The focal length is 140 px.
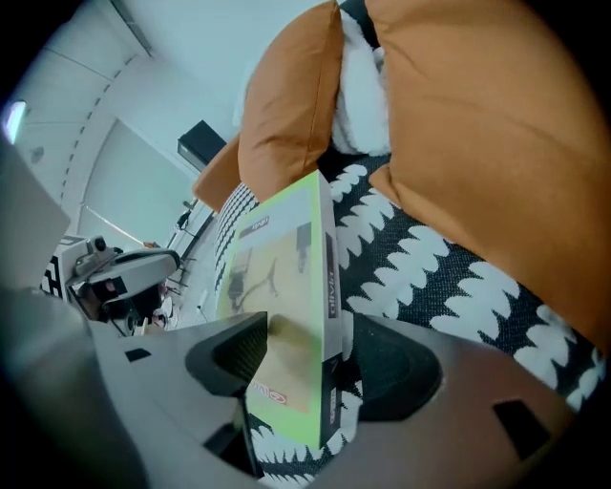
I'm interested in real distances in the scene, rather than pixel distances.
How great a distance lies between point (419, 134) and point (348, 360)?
189mm

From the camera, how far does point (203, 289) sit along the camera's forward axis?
52.23 inches

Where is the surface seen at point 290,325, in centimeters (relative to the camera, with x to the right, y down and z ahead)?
(-1.1, 5.7, 9.4)

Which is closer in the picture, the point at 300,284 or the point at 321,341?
the point at 321,341

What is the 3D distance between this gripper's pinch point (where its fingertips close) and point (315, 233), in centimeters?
6.3

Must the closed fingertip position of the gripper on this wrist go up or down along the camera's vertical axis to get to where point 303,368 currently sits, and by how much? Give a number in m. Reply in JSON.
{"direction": "down", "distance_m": 0.026}

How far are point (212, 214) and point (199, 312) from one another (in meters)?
1.747

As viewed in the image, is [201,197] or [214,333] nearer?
[214,333]

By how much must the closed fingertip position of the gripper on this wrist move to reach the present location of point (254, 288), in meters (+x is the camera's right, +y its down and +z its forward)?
(-0.039, -0.014, 0.013)

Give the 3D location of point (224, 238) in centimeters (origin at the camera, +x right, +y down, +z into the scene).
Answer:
(-22.2, -1.8, 36.1)

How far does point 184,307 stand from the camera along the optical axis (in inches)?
59.67

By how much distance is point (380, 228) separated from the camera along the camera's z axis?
0.134 m

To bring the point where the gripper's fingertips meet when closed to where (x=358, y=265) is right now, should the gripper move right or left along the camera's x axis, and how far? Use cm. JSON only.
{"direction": "right", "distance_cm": 5.5}

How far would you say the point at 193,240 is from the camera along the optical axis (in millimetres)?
2363

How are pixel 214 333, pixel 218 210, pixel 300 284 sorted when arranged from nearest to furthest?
pixel 214 333
pixel 300 284
pixel 218 210

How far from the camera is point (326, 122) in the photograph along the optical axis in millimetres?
172

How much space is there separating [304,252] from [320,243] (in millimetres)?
14

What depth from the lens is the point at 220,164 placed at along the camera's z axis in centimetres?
55.1

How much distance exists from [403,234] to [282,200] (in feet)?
0.402

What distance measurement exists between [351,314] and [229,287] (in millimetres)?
122

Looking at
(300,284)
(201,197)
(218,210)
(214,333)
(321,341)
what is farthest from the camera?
(218,210)

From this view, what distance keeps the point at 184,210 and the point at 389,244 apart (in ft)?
10.241

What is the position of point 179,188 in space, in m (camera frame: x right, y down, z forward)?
(-2.180, -0.959, 1.896)

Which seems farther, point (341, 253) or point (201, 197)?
point (201, 197)

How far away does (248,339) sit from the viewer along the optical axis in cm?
6.9

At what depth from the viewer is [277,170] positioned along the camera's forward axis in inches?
7.62

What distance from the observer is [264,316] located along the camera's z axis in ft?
0.292
